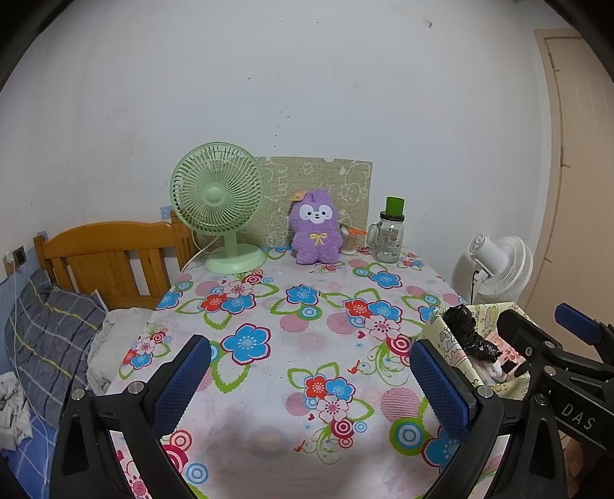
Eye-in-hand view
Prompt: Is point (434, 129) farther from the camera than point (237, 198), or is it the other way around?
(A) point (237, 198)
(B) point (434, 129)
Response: B

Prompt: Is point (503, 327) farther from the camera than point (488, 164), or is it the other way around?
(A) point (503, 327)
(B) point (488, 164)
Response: B

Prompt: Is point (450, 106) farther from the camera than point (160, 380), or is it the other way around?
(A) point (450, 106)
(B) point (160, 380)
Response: A

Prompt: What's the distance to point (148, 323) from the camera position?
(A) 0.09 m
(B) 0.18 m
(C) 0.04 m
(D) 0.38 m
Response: D

